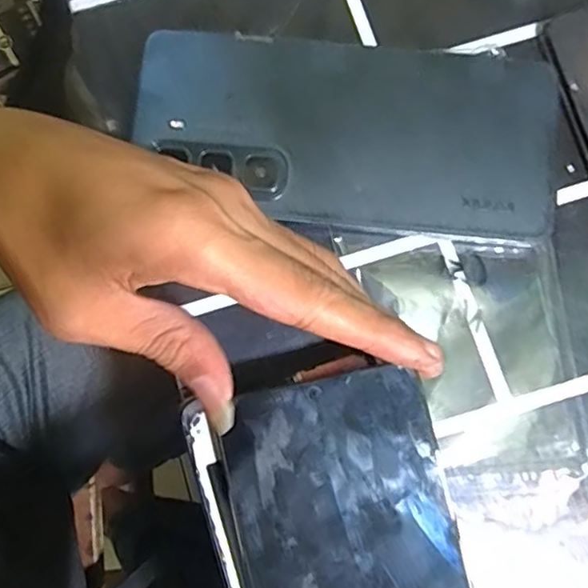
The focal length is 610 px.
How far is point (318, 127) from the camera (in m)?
0.24
